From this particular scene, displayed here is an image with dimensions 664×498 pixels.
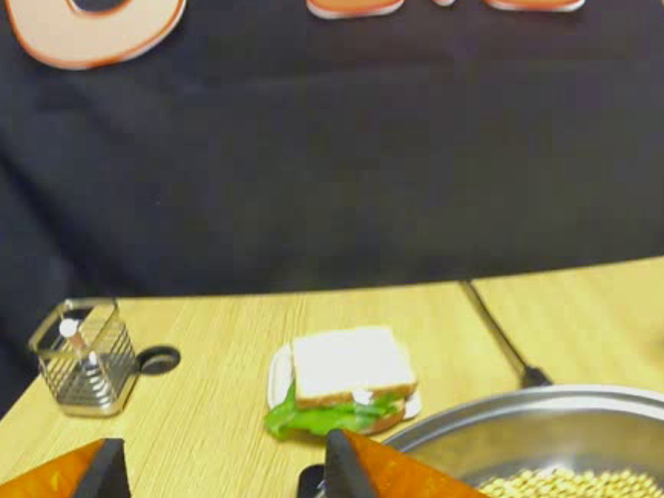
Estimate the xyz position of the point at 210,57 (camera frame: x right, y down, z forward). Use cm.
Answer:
(-13.5, -26.0, 52.4)

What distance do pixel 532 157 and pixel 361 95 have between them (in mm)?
244

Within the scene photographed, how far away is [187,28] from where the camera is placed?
496 millimetres

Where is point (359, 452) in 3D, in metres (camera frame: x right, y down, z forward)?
(0.012, 0.070, 0.137)

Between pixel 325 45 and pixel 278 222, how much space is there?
0.28 meters

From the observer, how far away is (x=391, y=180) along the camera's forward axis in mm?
620

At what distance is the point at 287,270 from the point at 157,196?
0.23m

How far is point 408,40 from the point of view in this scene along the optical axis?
51.0cm

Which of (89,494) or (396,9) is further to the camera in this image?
(396,9)

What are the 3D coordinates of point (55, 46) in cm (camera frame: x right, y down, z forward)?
(-34.3, -30.1, 50.1)

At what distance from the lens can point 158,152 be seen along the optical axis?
23.71 inches

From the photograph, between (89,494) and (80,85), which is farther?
(80,85)

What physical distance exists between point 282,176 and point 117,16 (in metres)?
0.32

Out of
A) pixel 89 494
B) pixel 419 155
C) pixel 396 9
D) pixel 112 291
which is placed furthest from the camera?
pixel 112 291

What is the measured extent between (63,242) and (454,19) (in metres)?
0.69

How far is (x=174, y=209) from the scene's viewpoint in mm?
657

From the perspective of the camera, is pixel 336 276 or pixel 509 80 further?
pixel 336 276

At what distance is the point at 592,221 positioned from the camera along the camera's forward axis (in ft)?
2.10

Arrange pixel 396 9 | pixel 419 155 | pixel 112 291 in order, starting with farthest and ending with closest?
pixel 112 291, pixel 419 155, pixel 396 9

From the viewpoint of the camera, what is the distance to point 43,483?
0.10 metres

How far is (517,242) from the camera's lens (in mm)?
669

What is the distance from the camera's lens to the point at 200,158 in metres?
0.61

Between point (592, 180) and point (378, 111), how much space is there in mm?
324
